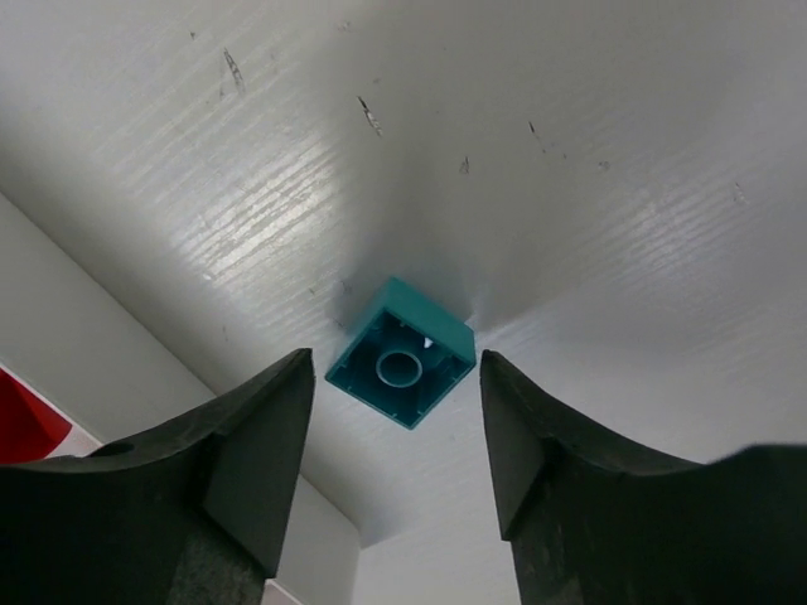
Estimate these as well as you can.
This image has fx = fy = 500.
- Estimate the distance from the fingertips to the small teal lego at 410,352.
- Approx. 1.3 centimeters
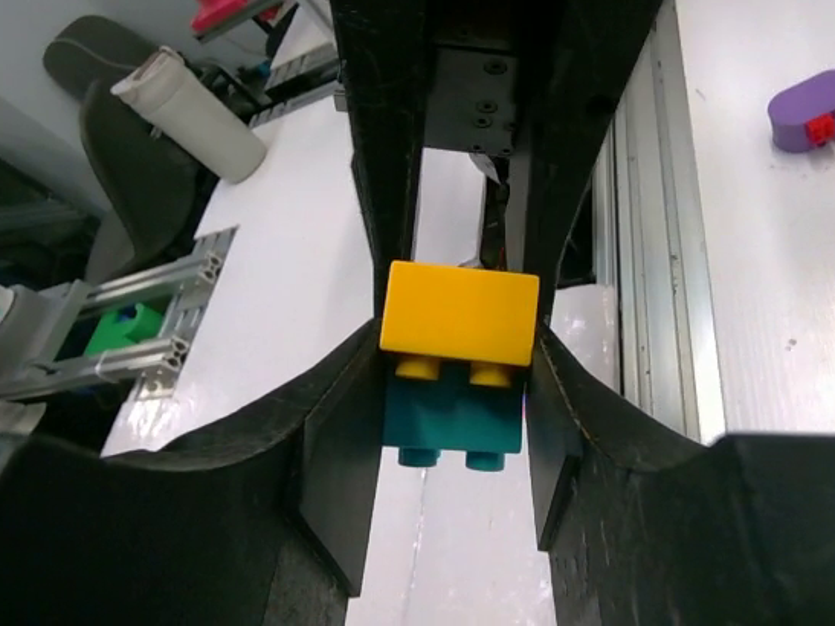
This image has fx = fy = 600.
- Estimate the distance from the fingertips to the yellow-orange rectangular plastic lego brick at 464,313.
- Approx. 2.6 centimeters
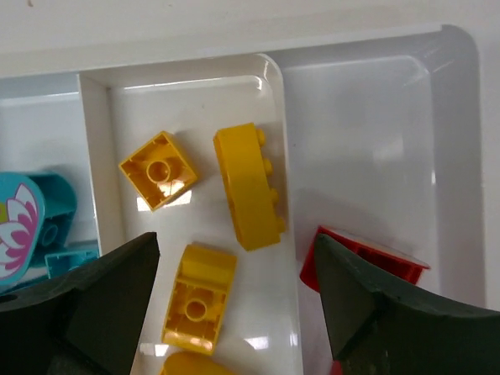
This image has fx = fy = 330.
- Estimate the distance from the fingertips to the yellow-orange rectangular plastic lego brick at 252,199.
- Approx. 2.9 centimeters
